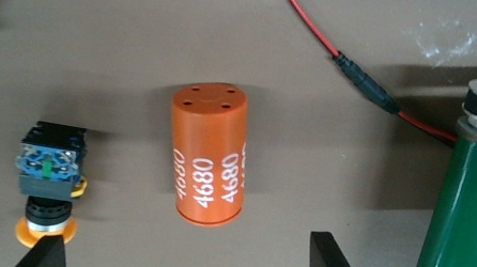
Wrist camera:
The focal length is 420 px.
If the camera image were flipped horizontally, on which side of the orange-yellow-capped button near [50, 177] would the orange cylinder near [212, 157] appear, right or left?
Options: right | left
left
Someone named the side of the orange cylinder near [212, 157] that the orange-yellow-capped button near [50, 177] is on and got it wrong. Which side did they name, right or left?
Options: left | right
right
